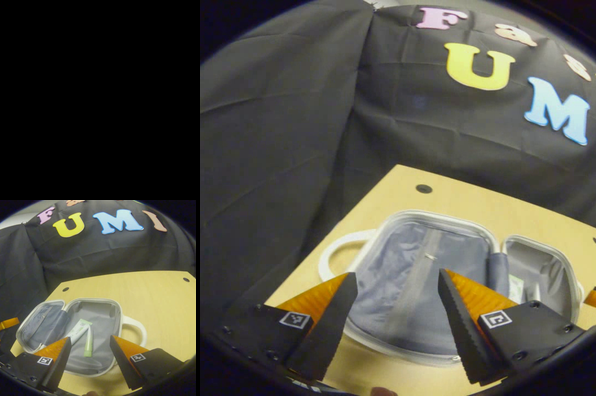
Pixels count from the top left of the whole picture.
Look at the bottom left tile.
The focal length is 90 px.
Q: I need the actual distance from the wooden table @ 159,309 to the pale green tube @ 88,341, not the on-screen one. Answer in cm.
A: 29.1 cm.
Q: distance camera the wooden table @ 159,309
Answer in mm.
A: 290 mm.
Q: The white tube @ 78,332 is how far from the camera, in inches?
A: 11.2 in.
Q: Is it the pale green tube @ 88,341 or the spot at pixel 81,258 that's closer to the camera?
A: The pale green tube @ 88,341.
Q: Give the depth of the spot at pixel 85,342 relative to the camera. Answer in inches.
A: 10.1 in.
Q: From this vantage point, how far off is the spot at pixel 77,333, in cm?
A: 28.0 cm.
